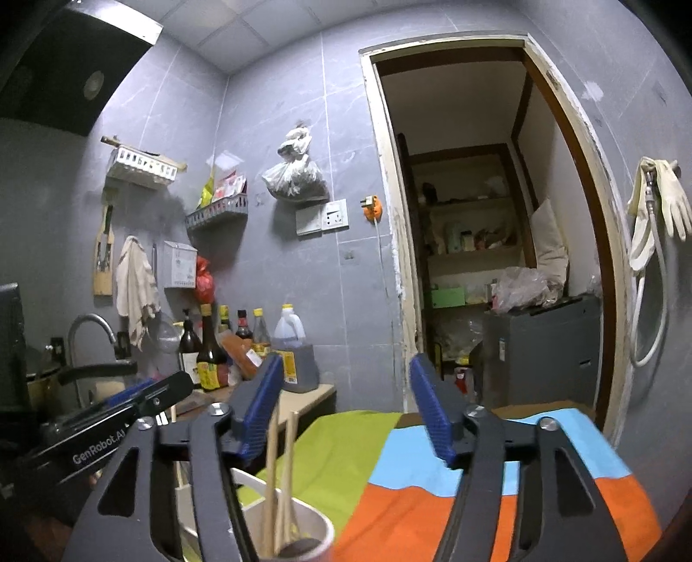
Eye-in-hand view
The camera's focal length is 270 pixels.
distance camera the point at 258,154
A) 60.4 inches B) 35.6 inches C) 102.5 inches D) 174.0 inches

B)

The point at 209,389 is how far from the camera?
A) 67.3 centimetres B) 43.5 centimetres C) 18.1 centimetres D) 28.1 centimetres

A)

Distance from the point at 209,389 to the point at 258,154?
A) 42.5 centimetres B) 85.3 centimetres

B)

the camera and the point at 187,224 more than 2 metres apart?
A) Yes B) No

B)

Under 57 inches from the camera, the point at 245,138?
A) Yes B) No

A)

